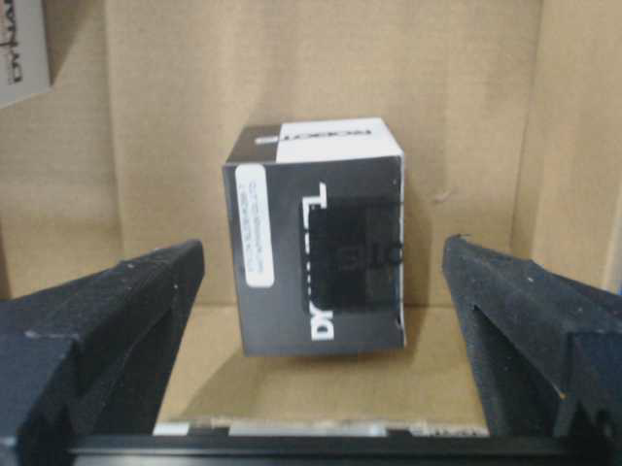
I'd like the distance from the camera to the surface at column 582, row 179.
A: 68.9 centimetres B: 34.0 centimetres C: 16.8 centimetres
-> C: 16.8 centimetres
Ranking the surface at column 142, row 117 and the surface at column 533, row 416 by distance from the camera, which comes out farther?
A: the surface at column 142, row 117 B: the surface at column 533, row 416
-> A: the surface at column 142, row 117
What's the distance from my viewpoint to the surface at column 325, row 313?
A: 29.5 centimetres B: 10.5 centimetres C: 17.6 centimetres
-> C: 17.6 centimetres
please estimate depth for the surface at column 157, row 94
A: 9.3 centimetres B: 21.0 centimetres C: 14.0 centimetres D: 6.2 centimetres
-> B: 21.0 centimetres
